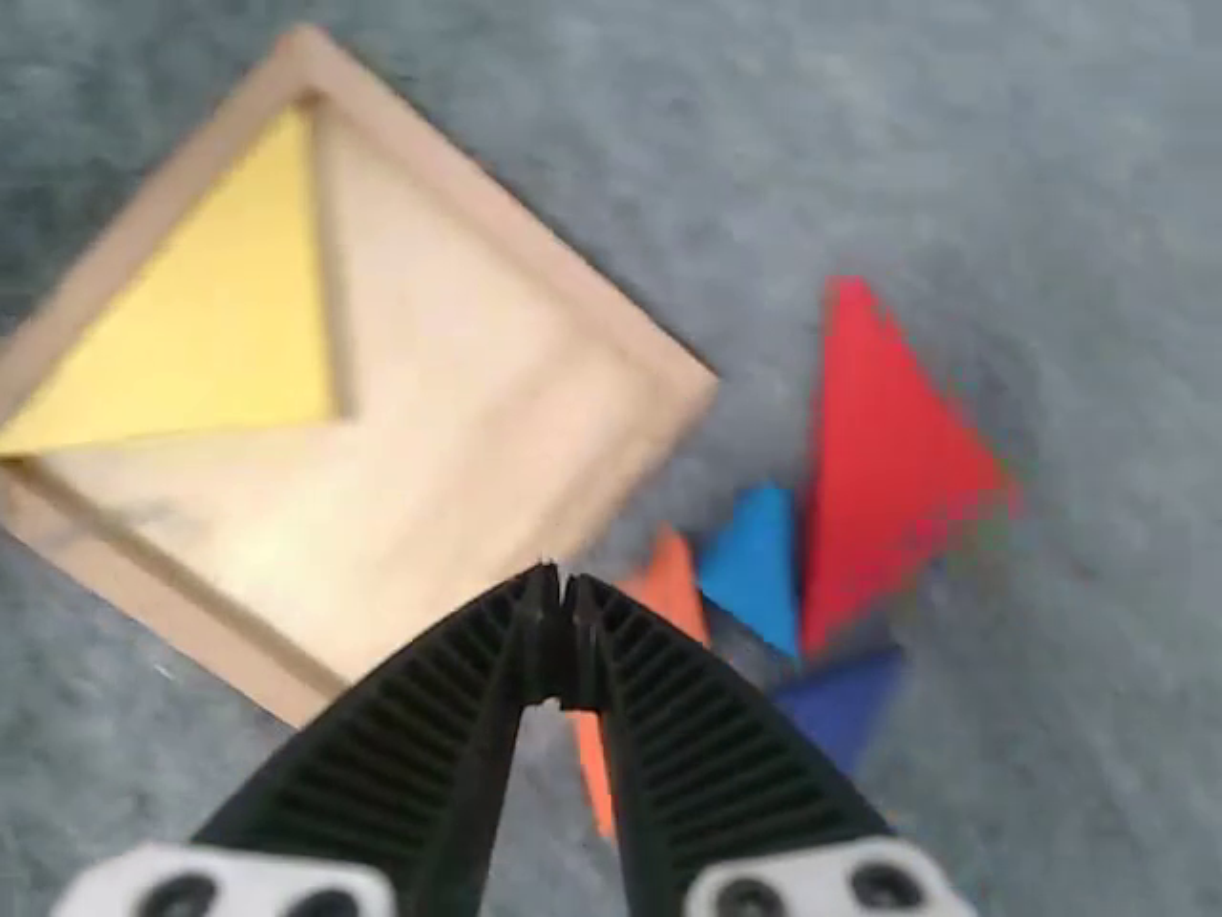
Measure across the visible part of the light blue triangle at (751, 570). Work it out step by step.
True size: about 2.4 cm
Edge pixels: (697, 573), (793, 569)
Size in pixels = sqrt((793 - 697)^2 + (573 - 569)^2) = 96 px
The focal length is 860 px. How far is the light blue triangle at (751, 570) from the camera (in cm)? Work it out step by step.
Distance from the camera = focal length * true size / size in pixels = 860 * 2.4 / 96 = 21.5 cm
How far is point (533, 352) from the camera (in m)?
0.207
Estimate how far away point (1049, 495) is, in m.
0.235
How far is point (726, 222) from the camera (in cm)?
21.5
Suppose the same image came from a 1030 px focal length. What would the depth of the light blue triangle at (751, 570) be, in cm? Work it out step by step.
Distance from the camera = focal length * true size / size in pixels = 1030 * 2.4 / 96 = 25.8 cm
